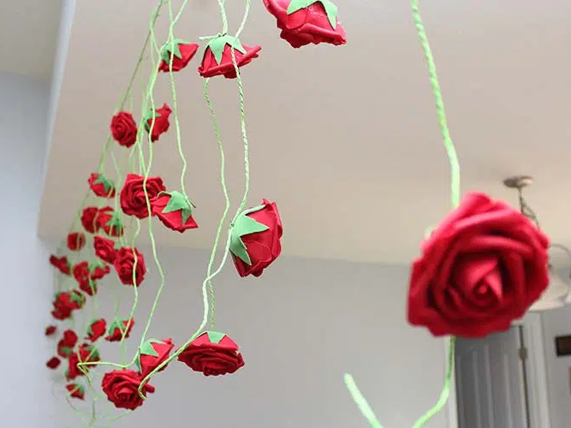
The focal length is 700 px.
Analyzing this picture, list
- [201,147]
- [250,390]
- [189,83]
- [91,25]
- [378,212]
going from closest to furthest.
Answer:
1. [91,25]
2. [189,83]
3. [201,147]
4. [378,212]
5. [250,390]

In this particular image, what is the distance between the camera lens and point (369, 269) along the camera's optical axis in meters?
4.35

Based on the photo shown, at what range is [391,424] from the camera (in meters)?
4.11

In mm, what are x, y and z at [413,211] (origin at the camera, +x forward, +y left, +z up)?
(3186, -579, 10)

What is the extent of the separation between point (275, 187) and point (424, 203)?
2.26ft

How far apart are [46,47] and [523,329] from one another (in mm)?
3496

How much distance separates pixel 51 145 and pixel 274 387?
6.83ft

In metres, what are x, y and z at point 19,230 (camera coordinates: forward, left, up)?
(3.34, 1.25, -0.08)

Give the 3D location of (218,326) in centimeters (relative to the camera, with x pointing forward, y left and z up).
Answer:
(392, 37, -63)

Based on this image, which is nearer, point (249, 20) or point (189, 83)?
point (249, 20)

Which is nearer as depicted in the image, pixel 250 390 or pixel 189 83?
pixel 189 83

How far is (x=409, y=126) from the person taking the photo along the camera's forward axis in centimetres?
219

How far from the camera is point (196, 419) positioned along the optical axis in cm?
364

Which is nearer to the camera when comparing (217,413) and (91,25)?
(91,25)

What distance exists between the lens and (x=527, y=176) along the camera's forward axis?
268 centimetres

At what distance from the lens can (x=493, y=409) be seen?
198 inches

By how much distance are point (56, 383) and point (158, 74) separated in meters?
1.99

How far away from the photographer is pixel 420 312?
35 centimetres

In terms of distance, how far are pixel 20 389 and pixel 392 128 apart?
84.1 inches

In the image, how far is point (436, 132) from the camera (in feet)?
7.33

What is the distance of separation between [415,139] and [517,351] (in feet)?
9.72

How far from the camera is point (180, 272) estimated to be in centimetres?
383

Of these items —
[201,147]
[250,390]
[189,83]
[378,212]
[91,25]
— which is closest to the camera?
[91,25]
